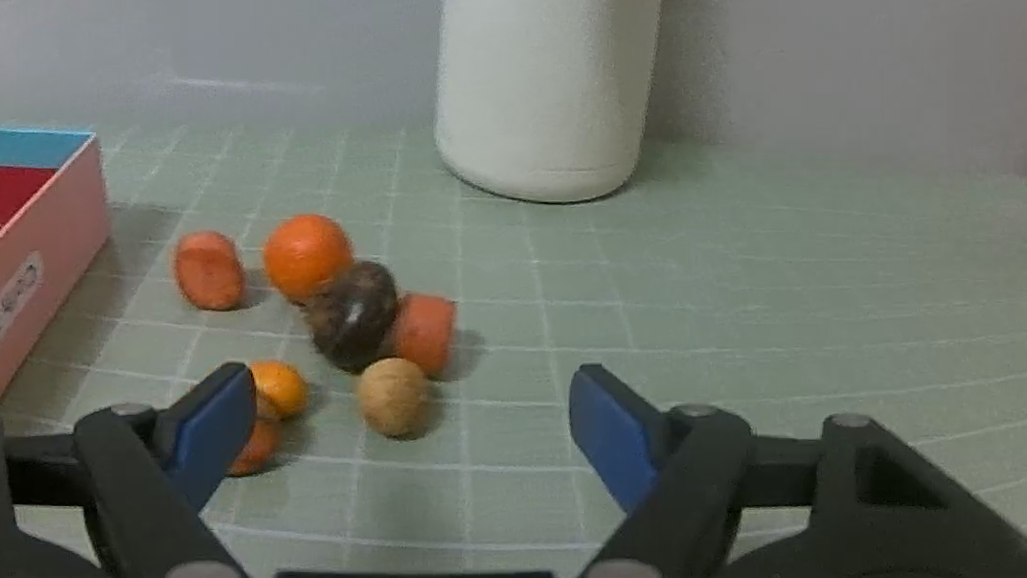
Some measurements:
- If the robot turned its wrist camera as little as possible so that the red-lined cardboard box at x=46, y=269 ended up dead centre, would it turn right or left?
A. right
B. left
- B.
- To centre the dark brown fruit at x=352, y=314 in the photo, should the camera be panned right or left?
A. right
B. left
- B.
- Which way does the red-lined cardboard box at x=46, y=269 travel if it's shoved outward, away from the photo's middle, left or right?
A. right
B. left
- B.
